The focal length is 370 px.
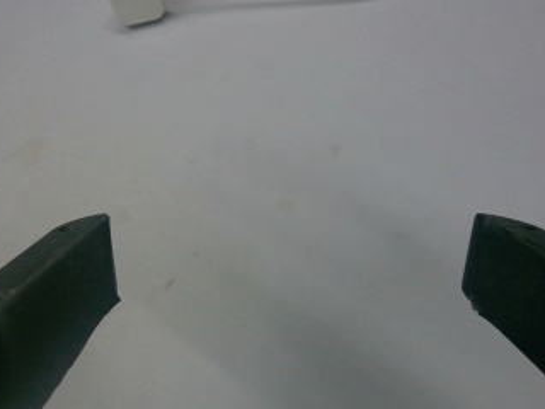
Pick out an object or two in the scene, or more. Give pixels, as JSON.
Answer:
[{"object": "plug", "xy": [140, 12]}]

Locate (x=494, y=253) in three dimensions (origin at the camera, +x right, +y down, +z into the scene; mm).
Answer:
(47, 10, 81)

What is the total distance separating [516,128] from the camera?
202 millimetres

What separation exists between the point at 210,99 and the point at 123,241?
0.102 meters

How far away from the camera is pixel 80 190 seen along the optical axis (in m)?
0.209

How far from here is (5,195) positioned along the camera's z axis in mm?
212

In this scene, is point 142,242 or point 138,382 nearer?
point 138,382

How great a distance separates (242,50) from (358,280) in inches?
6.70

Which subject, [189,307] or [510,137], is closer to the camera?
[189,307]

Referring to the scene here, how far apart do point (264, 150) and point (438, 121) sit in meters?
0.097

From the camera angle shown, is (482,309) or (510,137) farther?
(510,137)

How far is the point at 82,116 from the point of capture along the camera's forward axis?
0.774 feet

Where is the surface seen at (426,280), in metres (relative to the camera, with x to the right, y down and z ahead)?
(0.069, 0.034, 0.170)

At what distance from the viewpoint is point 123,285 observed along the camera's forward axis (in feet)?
0.589

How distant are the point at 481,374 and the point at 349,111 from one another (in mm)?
143

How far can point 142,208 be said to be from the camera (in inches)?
7.85

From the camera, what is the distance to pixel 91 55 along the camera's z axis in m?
0.264

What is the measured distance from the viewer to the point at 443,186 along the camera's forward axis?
190 mm
